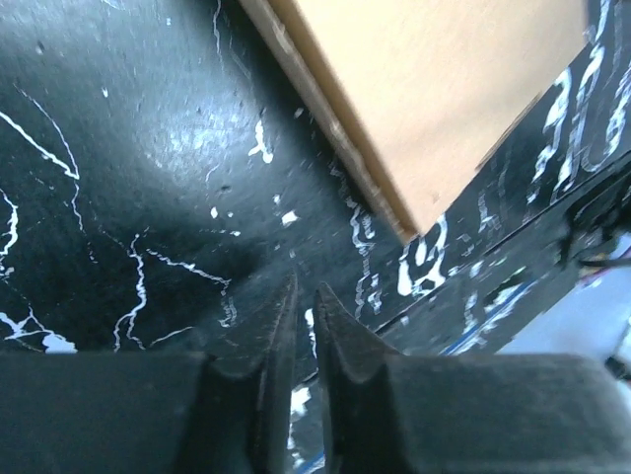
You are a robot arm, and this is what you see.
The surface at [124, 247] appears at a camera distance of 131 mm.
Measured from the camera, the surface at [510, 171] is 255 mm away.
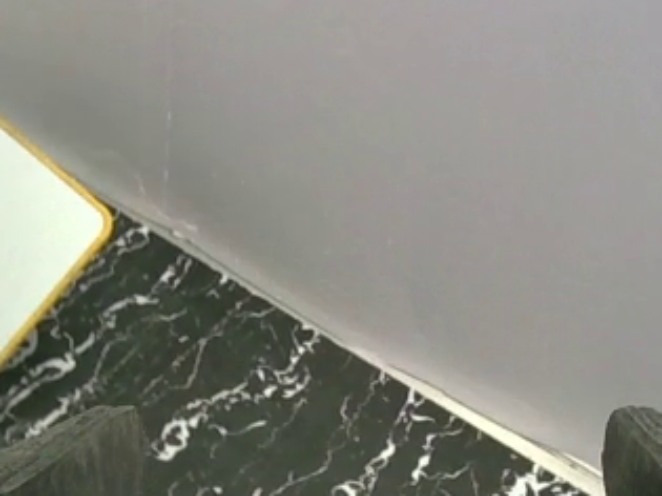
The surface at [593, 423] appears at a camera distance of 742 mm.
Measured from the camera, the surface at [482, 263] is 711 mm away.
